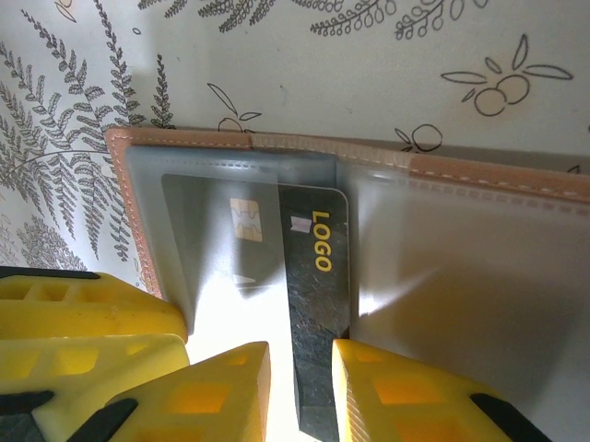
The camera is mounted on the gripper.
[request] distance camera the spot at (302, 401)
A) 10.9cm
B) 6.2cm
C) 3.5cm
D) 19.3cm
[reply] A
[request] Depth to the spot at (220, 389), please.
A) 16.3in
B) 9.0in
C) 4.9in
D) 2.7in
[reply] D
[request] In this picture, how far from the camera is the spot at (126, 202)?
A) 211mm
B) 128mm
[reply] B
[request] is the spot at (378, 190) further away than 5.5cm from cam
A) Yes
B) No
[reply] A
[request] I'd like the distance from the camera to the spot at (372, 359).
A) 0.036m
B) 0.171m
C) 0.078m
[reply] C
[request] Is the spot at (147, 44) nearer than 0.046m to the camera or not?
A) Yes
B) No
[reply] B
